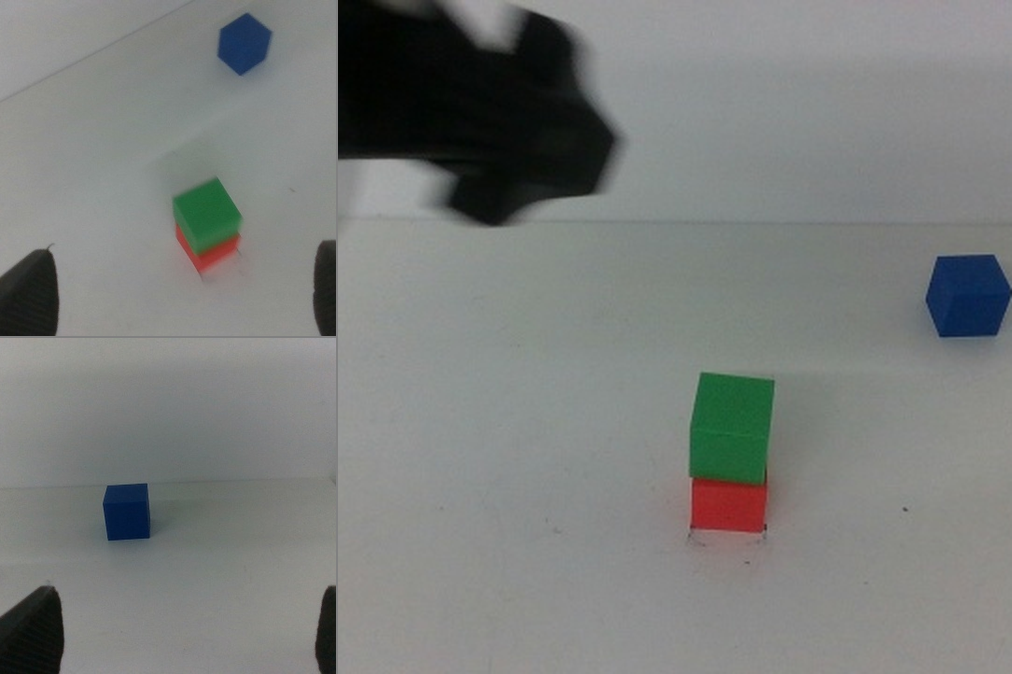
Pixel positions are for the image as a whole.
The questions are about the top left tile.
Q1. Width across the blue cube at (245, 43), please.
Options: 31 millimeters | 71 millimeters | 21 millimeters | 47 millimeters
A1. 71 millimeters

